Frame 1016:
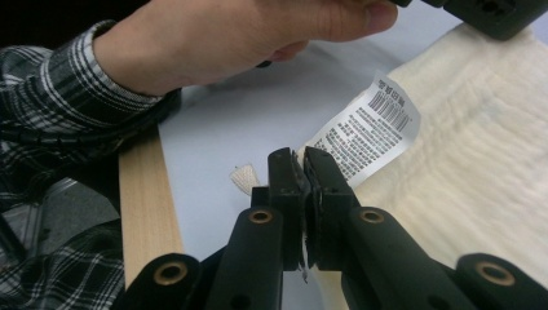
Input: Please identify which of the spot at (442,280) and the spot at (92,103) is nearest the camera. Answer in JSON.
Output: {"estimate": "spot at (442,280)"}
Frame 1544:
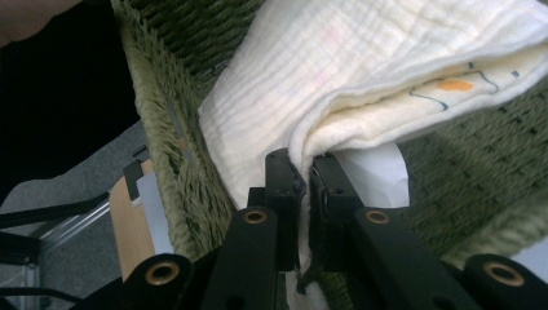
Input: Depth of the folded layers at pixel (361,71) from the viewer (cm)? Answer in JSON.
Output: {"estimate_cm": 11.5}
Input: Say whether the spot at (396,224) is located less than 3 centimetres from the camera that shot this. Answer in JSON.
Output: {"estimate": false}
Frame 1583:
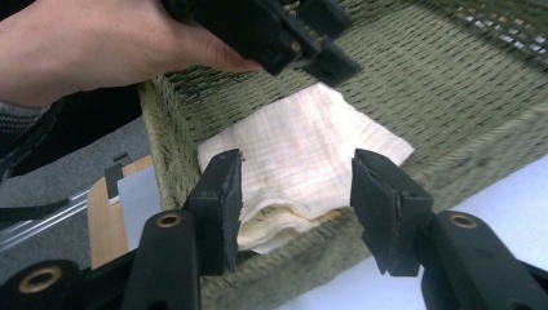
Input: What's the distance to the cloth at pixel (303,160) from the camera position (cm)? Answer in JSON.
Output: {"estimate_cm": 25.8}
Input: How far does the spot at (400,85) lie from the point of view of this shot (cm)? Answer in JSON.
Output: {"estimate_cm": 31.1}
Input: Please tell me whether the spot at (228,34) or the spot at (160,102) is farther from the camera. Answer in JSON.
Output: {"estimate": "spot at (160,102)"}
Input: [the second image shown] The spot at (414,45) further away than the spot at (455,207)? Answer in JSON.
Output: {"estimate": false}
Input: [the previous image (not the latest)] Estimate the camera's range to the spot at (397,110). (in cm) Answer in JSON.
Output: {"estimate_cm": 9.9}
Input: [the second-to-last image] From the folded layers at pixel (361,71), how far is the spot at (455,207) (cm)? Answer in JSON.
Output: {"estimate_cm": 11.6}
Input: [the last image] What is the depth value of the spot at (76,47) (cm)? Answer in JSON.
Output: {"estimate_cm": 15.3}
